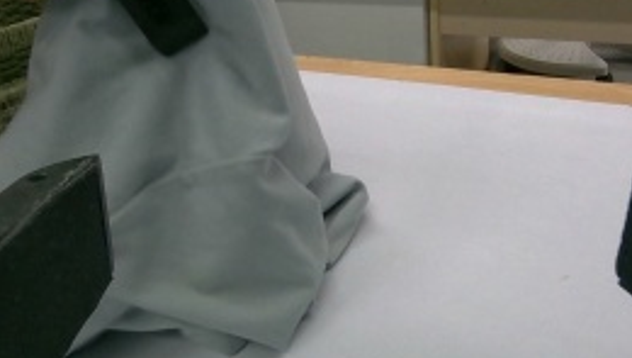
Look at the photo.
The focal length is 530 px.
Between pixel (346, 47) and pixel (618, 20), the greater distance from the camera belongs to pixel (346, 47).
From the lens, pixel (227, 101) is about 0.238 meters away.
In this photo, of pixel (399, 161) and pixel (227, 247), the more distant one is pixel (399, 161).
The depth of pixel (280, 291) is 0.254 meters.
